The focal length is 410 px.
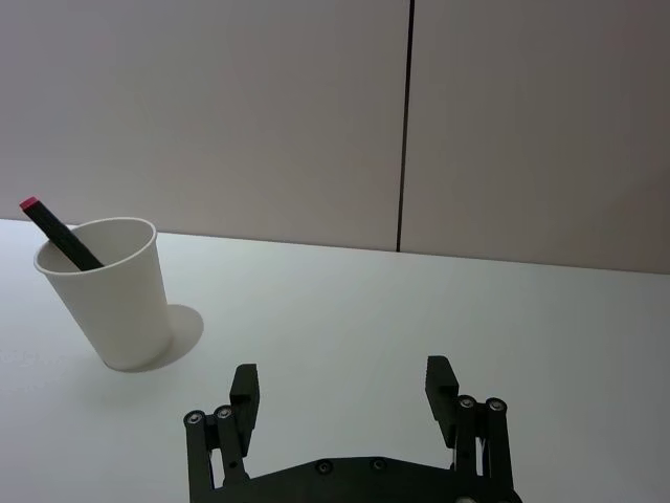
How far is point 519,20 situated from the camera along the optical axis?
0.357m

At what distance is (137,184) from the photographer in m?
0.534

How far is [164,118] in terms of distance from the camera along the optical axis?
0.476 m

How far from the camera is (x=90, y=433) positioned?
313 millimetres

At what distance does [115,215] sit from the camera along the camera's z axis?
568mm

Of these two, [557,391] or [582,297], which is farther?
[582,297]

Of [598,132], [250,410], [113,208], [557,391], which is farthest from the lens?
[113,208]

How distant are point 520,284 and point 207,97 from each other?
0.402m

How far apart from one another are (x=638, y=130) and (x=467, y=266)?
20.9 centimetres

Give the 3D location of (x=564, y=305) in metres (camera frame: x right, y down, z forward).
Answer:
(0.239, 0.055, 0.423)

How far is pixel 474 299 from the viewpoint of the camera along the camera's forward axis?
0.435 meters

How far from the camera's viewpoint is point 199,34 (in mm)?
418

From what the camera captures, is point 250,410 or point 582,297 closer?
point 250,410

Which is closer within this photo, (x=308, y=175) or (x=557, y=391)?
(x=557, y=391)

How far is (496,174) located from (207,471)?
0.406 m

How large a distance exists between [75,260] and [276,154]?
0.772ft

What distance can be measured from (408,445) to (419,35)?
1.161ft

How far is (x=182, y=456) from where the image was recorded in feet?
0.970

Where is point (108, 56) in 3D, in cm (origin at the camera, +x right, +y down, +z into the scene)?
(-24.6, -21.5, 44.7)

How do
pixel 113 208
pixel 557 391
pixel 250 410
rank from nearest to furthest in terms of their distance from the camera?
1. pixel 250 410
2. pixel 557 391
3. pixel 113 208

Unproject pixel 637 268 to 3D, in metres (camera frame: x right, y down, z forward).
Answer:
(0.345, 0.019, 0.464)

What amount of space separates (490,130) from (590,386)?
0.253 metres

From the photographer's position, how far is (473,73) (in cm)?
38.9
